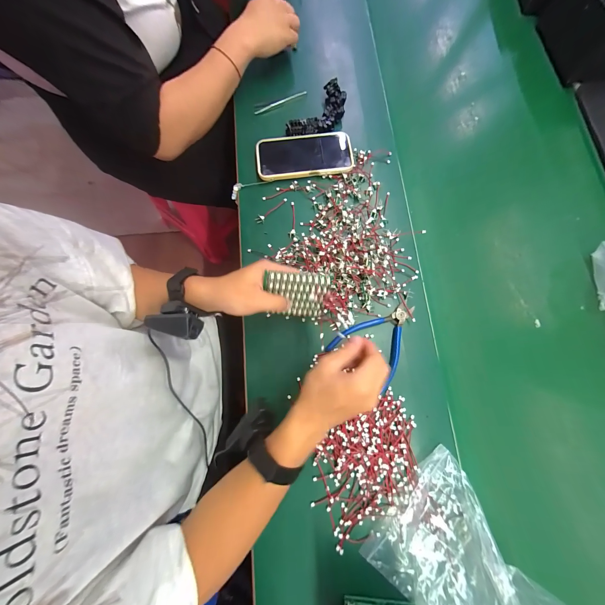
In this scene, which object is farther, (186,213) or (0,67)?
(186,213)

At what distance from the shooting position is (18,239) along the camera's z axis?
0.221 metres

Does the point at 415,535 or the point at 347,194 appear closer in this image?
the point at 415,535

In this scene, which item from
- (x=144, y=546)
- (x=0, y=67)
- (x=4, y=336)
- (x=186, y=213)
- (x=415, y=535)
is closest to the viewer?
(x=4, y=336)

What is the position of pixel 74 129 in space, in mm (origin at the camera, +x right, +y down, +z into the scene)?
(-477, -363, 531)

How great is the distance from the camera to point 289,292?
1.061 feet

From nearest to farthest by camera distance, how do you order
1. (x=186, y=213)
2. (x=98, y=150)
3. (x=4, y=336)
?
(x=4, y=336) → (x=98, y=150) → (x=186, y=213)

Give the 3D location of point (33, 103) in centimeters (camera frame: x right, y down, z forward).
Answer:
(-131.6, -97.2, 124.1)

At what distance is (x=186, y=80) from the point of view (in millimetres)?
424

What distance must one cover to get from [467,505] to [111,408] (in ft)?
1.481

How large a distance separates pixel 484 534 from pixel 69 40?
0.847 meters

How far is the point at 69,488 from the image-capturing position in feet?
0.664

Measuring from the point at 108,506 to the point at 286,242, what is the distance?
38.3 centimetres

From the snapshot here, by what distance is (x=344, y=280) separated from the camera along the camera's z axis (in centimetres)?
40.1

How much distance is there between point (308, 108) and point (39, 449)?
0.626m

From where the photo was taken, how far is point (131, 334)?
32.9 centimetres

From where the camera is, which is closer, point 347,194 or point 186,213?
point 347,194

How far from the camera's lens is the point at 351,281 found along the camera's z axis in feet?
1.321

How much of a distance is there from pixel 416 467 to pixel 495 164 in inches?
46.80

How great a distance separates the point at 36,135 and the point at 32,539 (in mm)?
1989

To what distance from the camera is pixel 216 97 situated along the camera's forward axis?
17.74 inches

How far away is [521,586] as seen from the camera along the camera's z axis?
29.2cm

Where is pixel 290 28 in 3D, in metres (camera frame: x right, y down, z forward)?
(-0.022, -0.486, 0.451)
